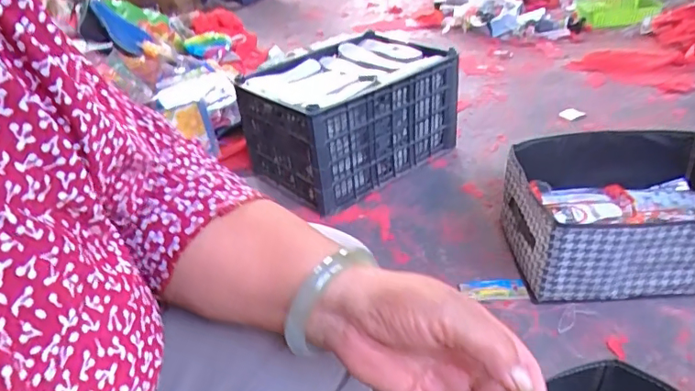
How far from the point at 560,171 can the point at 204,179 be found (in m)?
0.998

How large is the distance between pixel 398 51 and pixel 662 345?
3.177ft

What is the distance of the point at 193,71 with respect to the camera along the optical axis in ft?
6.610

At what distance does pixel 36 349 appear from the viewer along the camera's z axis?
0.209 m

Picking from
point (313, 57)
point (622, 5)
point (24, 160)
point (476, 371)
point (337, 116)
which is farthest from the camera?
point (622, 5)

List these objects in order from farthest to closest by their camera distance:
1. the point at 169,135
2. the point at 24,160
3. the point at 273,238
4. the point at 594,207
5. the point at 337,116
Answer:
the point at 337,116, the point at 594,207, the point at 169,135, the point at 273,238, the point at 24,160

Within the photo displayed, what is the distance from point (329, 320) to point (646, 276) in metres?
0.792

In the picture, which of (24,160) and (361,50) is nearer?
(24,160)

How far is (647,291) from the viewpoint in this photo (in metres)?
0.923

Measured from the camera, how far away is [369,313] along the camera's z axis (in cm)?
29.2

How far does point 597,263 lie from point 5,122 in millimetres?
872

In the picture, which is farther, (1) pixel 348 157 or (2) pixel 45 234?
(1) pixel 348 157

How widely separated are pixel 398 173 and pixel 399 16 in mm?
1445

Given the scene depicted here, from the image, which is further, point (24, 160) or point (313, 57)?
point (313, 57)

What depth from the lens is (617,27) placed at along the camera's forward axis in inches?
78.98

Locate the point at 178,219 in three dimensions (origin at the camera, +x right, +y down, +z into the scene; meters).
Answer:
(-0.112, 0.016, 0.344)

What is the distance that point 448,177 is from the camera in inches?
53.05

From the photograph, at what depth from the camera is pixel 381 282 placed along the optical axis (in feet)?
0.982

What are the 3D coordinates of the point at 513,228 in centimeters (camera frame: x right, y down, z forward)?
(34.3, 6.7, 106.4)

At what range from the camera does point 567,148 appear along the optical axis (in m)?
1.103

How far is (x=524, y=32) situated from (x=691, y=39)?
0.585 metres

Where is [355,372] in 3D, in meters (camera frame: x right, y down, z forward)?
(0.005, 0.106, 0.311)

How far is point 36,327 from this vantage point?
21.2cm
